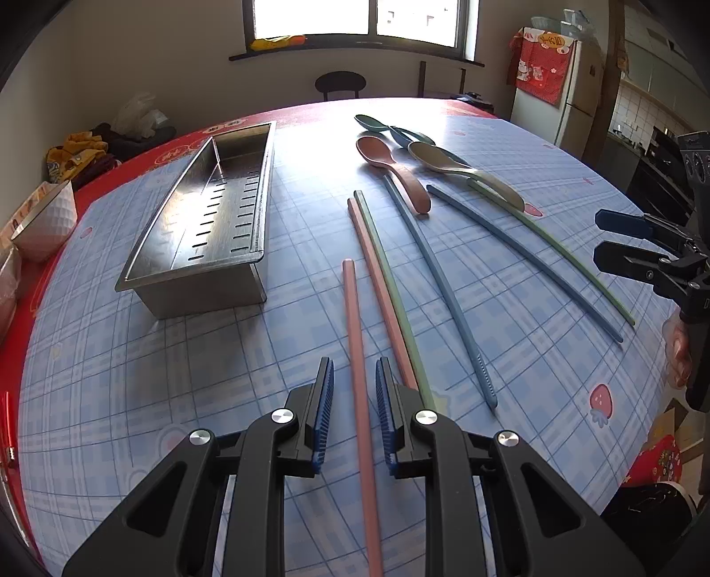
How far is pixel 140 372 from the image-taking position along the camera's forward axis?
0.409ft

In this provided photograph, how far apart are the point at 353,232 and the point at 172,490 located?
19.1 cm

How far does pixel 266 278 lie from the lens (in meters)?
0.172

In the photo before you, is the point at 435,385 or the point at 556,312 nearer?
the point at 435,385

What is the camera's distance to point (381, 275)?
16.9 cm

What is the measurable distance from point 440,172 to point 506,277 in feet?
0.520

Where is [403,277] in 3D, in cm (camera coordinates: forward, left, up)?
(17.3, -3.2, 1.2)

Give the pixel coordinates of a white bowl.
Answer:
[45, 218]

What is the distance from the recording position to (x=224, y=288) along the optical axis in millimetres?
142

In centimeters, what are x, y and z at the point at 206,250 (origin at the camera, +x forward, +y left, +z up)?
(19.2, 11.5, 3.6)

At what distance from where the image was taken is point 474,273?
0.176 m

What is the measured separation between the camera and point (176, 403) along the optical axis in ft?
0.380

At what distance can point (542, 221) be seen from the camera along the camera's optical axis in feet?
0.740

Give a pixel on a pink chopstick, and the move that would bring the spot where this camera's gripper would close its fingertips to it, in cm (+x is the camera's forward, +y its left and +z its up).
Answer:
(355, 320), offset (1.9, -0.2, 2.1)

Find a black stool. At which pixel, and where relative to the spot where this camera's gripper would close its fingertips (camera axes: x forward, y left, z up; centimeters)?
(340, 84), offset (90.2, 6.1, 104.9)

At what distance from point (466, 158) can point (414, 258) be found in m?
0.236

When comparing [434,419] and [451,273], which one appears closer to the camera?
[434,419]

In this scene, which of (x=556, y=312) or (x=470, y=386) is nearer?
(x=470, y=386)

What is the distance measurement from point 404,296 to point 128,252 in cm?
25.5

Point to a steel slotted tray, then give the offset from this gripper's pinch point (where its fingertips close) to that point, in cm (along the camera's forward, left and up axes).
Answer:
(209, 213), offset (9.6, 13.7, 11.3)

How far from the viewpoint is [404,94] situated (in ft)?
4.102

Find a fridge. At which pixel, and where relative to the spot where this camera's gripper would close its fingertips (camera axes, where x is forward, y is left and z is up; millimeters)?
(538, 117), offset (1095, -1257, 1237)
